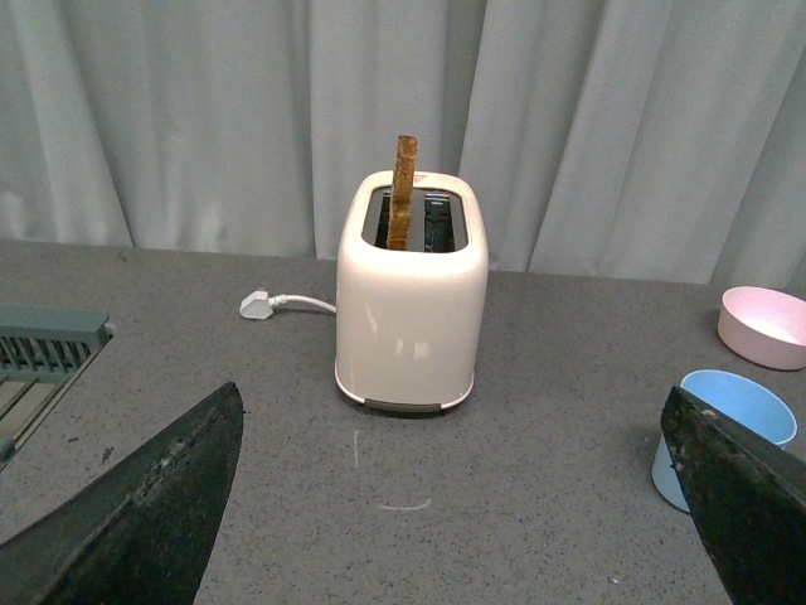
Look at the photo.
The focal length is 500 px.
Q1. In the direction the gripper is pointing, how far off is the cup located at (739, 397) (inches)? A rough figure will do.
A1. 9 in or so.

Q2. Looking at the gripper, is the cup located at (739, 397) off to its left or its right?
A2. Right for the cup located at (739, 397).

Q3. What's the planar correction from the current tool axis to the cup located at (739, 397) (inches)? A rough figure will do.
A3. You'd move 10 in right and 8 in down.

